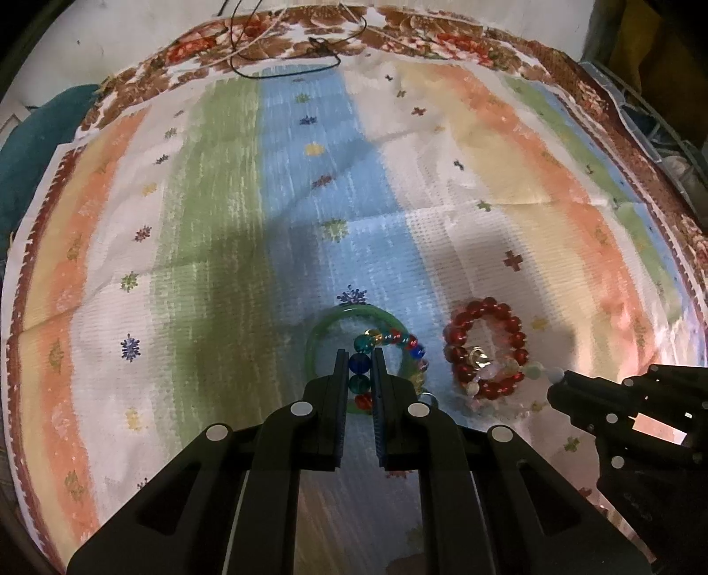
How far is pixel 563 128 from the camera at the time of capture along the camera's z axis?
0.365 m

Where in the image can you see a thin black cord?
(288,74)

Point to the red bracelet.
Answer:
[509, 321]

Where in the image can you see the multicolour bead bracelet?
(401, 343)

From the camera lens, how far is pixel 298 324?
0.183m

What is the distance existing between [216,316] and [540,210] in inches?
12.96

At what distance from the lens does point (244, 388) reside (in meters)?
0.161

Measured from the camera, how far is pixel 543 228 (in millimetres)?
231

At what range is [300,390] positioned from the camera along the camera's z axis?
165 mm

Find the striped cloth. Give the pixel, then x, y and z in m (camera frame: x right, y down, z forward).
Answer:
[221,221], at (-0.120, -0.062, 0.211)

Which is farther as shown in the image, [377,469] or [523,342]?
[523,342]

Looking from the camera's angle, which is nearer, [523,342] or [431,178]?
[523,342]

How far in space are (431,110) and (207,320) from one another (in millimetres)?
360

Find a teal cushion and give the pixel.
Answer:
(27, 146)

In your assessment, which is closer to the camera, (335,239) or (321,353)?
(321,353)

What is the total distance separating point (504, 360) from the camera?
178 mm

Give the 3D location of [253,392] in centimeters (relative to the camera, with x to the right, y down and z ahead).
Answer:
(-6.9, 6.6, 16.1)

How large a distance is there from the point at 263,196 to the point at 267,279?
8.5 centimetres

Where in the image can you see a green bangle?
(328,321)

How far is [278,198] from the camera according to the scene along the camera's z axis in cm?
22.4

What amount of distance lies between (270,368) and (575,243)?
0.326 metres

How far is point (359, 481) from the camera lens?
5.58 inches

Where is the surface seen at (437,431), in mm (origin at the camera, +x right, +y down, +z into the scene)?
(23, 40, 68)
